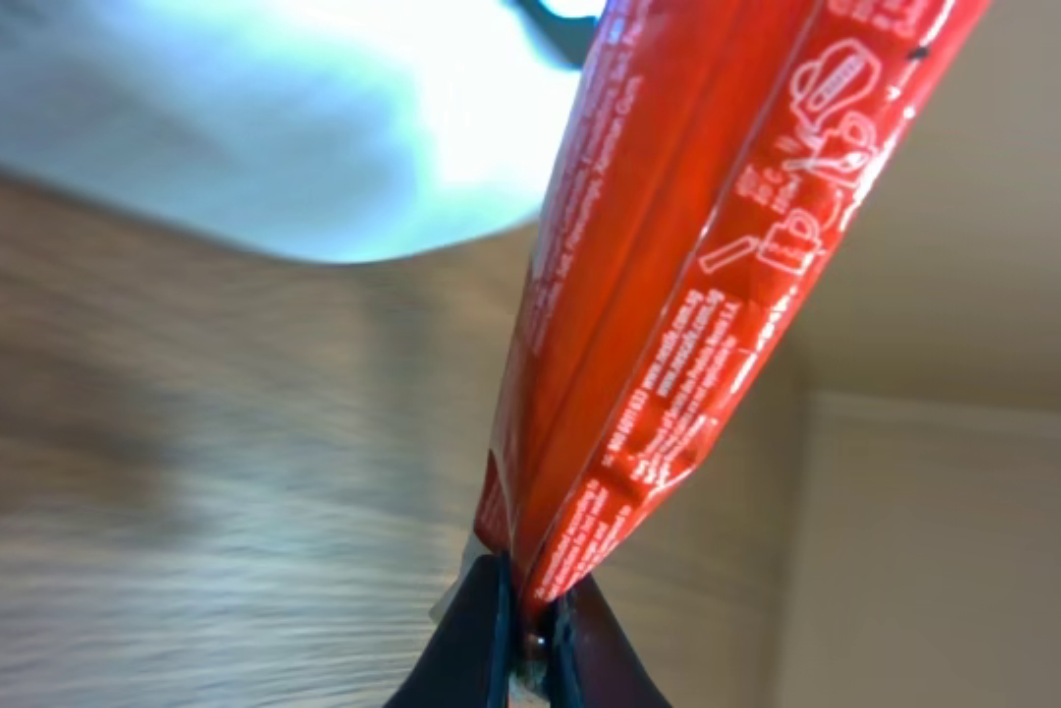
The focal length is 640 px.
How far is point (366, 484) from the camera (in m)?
0.14
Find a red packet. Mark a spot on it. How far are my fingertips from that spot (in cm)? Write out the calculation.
Where the fingertips would meet: at (530, 586), depth ≈ 9.5 cm
Red packet: at (749, 97), depth ≈ 5.3 cm
Forward = object depth - fingertip depth = 5.3 - 9.5 = -4.2 cm
Right of the fingertips ≈ 1.8 cm
Down from the fingertips ≈ -5.6 cm
Straight-line distance = sqrt(forward^2 + right^2 + down^2) = sqrt((-4.2)^2 + 1.8^2 + (-5.6)^2) = 7.2 cm
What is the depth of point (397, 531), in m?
0.15
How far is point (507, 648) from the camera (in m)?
0.07
